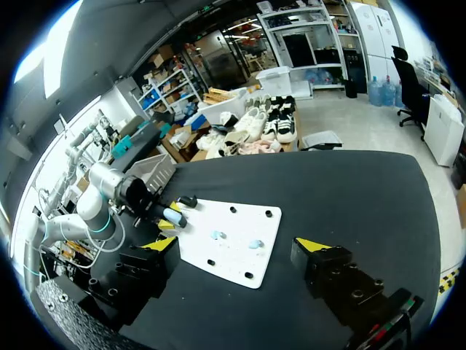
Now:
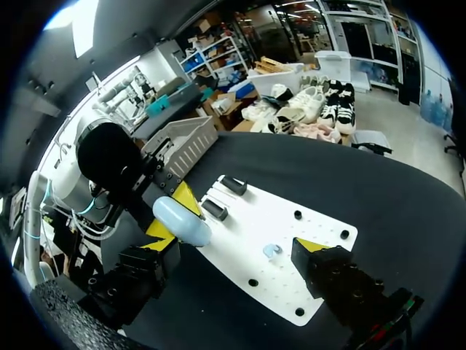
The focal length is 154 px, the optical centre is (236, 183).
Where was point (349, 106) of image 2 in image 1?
[287, 117]
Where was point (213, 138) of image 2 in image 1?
[172, 171]
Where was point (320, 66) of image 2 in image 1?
[262, 86]
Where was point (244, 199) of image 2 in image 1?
[196, 209]
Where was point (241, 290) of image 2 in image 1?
[204, 272]
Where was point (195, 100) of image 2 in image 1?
[155, 138]
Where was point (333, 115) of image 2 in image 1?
[274, 129]
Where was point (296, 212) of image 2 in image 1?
[231, 208]
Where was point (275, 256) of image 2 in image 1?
[223, 240]
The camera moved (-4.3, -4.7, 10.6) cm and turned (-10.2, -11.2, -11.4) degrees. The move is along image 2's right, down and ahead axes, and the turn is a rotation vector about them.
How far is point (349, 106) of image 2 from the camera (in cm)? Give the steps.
Same point in image 1: (287, 117)
Lens distortion: too large to triangulate
Estimated depth ≈ 54.6 cm
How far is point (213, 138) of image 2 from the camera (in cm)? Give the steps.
Same point in image 1: (172, 171)
Lens distortion: small
Without the rotation = (172, 171) rotated by (10.2, 11.2, 11.4) degrees = (209, 135)
Disparity in x = 209 - 213 = -4 px, too small to triangulate
Estimated depth ≈ 48.3 cm
